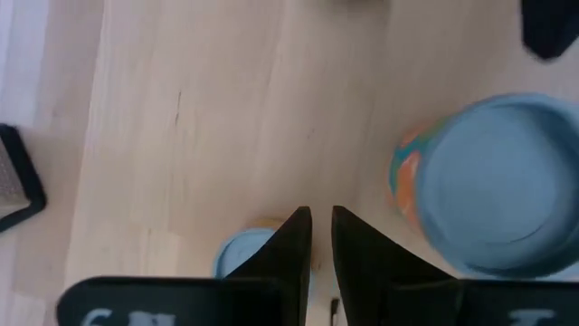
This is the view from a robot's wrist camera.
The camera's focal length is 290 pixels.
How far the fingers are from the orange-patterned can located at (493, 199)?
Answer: 63 mm.
